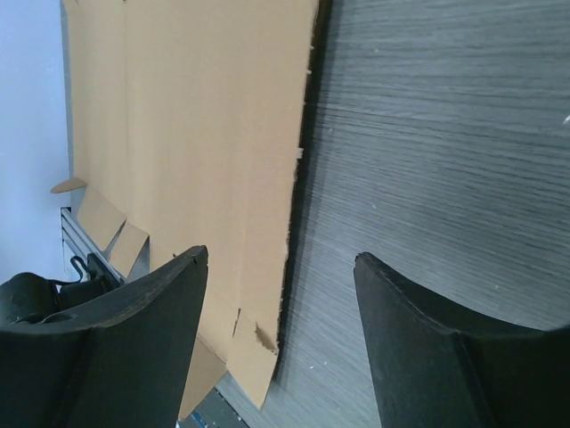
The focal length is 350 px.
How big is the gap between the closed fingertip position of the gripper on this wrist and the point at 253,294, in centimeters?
14.1

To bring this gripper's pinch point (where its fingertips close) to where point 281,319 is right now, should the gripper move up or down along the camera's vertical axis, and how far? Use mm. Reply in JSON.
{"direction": "down", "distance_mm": 61}

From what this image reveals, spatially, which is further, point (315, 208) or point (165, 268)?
point (315, 208)

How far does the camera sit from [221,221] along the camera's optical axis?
0.301 meters

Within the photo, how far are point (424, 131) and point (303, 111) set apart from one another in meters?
0.082

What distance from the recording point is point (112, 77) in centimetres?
44.3

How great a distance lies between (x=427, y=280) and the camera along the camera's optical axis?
0.175 metres

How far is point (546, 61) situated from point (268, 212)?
0.578ft

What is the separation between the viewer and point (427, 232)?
0.173 meters

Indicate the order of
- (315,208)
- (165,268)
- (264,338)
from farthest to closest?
(264,338) > (315,208) > (165,268)

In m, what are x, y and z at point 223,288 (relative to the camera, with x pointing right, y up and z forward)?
(-0.057, -0.067, 0.313)

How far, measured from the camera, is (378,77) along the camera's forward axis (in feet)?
0.594

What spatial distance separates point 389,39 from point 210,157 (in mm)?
178

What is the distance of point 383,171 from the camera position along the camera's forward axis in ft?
0.610

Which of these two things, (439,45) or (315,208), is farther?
(315,208)

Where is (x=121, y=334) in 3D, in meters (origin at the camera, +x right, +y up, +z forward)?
(-0.035, -0.025, 0.073)

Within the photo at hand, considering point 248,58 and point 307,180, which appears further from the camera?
point 248,58

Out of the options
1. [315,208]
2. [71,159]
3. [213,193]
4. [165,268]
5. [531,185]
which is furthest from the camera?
[71,159]

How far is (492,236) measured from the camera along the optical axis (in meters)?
0.152

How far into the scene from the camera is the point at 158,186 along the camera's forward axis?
15.01 inches

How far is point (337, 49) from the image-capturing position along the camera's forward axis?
19.8 cm

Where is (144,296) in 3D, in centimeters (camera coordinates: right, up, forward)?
(-3.7, -2.2, 9.0)

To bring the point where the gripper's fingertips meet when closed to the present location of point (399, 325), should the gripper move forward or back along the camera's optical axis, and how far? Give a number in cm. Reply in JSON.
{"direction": "back", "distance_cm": 5.8}

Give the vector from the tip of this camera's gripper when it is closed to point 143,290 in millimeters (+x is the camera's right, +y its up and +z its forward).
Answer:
(-36, -3, -54)

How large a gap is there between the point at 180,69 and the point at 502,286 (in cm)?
30.5

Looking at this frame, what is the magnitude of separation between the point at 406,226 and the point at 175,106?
254mm

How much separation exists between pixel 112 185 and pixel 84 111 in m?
0.150
